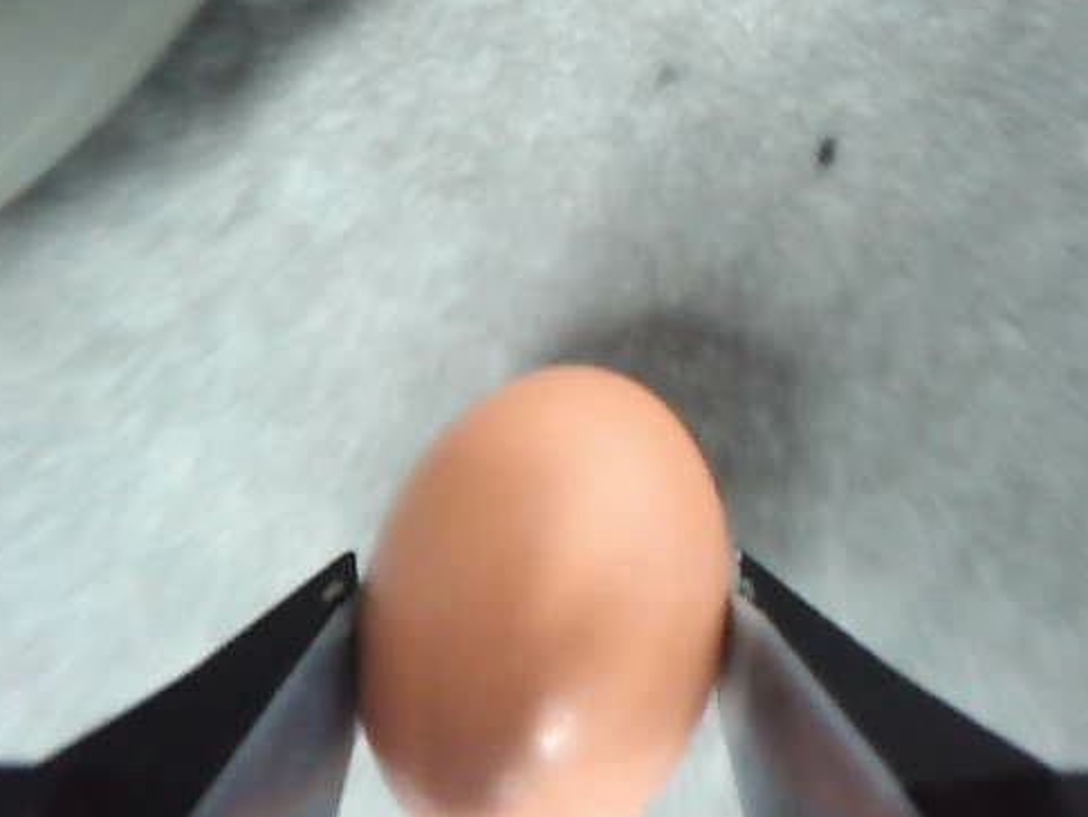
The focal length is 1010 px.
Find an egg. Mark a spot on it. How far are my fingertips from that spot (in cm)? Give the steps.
Where the fingertips would meet: at (539, 577), depth ≈ 13.4 cm
Egg: at (546, 593), depth ≈ 10.0 cm
Forward = object depth − fingertip depth = 10.0 − 13.4 = -3.4 cm
Right of the fingertips ≈ 0.1 cm
Down from the fingertips ≈ -0.5 cm
Distance = √(forward² + right² + down²) = √((-3.4)² + 0.1² + (-0.5)²) = 3.4 cm
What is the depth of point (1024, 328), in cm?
13.7
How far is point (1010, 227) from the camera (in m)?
0.136
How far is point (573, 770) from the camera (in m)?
0.097
